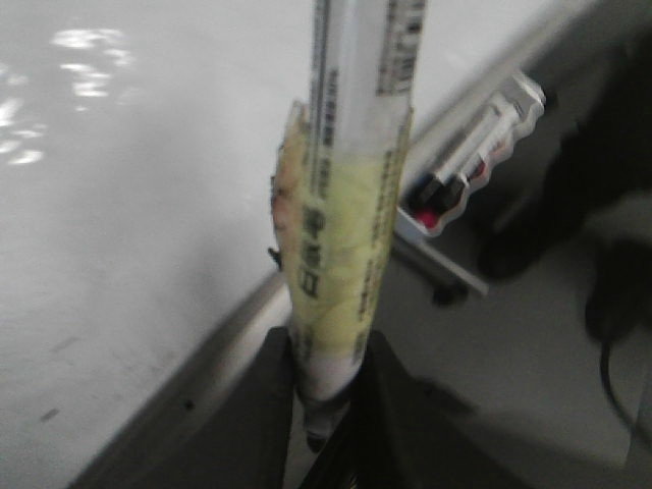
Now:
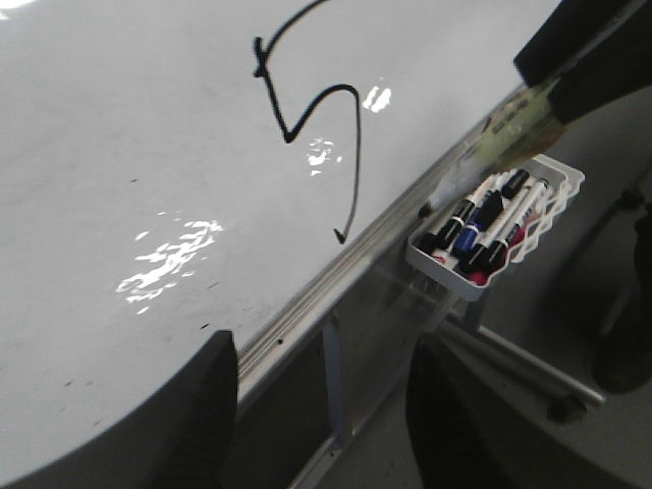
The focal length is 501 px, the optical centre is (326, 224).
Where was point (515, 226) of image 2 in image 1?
[478, 160]
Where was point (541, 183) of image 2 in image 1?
[512, 107]
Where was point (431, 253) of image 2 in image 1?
hidden
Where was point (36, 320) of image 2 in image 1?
out of view
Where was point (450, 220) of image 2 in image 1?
hidden
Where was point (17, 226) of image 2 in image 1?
out of view
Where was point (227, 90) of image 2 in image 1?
out of view
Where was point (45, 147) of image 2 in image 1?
out of view
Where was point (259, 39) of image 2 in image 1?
out of view
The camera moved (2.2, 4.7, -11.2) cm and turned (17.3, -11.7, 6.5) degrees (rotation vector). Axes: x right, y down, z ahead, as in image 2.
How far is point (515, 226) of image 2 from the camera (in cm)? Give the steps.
In image 1: (478, 160)
Lens distortion: small
Without the rotation = (478, 160) rotated by (-17.3, 11.7, -6.5) degrees = (599, 289)
Parallax in x = 599 - 515 = 84 px
Pixels from centre = 599 - 326 = 273 px
Depth = (focal length · move right - pixels from centre · move ahead) / parallax = (501 · 2.2 - 273 · (-11.2)) / 84 = (1102.2 - (-3057.6)) / 84 = 4159.8 / 84 = 49.5 cm
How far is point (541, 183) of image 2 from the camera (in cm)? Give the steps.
In image 1: (512, 107)
Lens distortion: small
Without the rotation = (512, 107) rotated by (-17.3, 11.7, -6.5) degrees = (624, 229)
Parallax in x = 624 - 541 = 83 px
Pixels from centre = 624 - 326 = 298 px
Depth = (focal length · move right - pixels from centre · move ahead) / parallax = (501 · 2.2 - 298 · (-11.2)) / 83 = (1102.2 - (-3337.6)) / 83 = 4439.8 / 83 = 53.5 cm
